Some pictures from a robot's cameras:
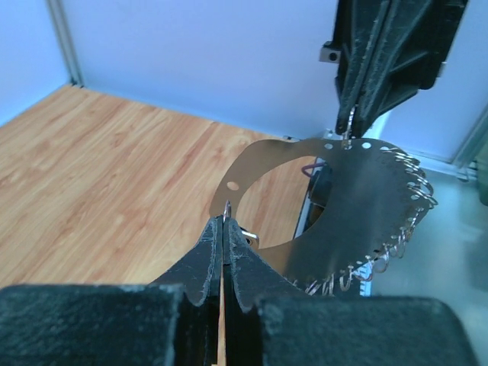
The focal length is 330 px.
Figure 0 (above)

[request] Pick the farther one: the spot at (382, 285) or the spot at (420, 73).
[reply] The spot at (382, 285).
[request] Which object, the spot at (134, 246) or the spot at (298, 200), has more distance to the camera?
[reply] The spot at (298, 200).
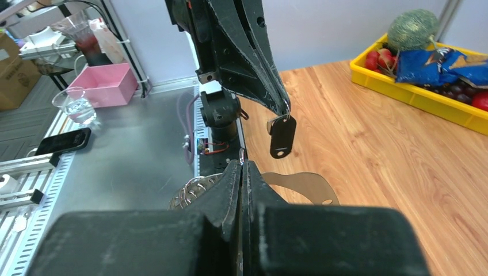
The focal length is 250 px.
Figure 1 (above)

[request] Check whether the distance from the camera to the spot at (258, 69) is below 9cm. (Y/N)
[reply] N.
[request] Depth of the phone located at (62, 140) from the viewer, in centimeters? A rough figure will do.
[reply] About 70cm.
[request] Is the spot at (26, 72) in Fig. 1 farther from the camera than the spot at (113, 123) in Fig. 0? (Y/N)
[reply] Y.
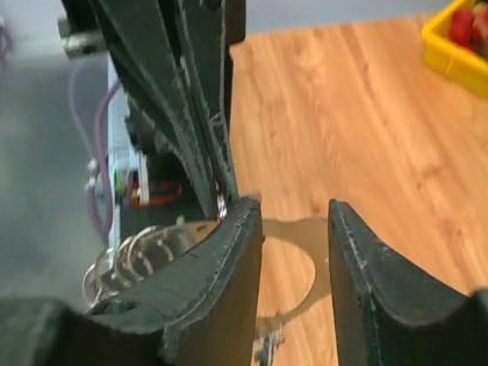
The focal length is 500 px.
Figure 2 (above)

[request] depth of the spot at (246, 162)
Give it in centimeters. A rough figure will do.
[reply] About 66cm.
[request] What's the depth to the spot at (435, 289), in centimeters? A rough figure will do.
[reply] About 8cm.
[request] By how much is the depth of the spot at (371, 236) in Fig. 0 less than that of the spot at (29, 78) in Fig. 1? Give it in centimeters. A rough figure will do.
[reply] 234cm.
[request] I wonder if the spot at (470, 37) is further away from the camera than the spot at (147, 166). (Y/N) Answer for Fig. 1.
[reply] Y.
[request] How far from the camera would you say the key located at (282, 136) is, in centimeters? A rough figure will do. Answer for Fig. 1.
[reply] About 23cm.
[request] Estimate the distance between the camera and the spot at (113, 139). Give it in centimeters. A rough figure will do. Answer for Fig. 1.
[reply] About 70cm.
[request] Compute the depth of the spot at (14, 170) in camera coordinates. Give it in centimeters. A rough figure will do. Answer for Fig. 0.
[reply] About 63cm.
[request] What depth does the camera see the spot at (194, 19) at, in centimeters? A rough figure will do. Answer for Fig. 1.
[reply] About 21cm.
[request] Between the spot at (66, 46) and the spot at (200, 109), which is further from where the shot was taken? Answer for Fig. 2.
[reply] The spot at (66, 46).
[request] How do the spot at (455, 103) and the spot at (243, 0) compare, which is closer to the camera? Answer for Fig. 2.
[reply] The spot at (243, 0).
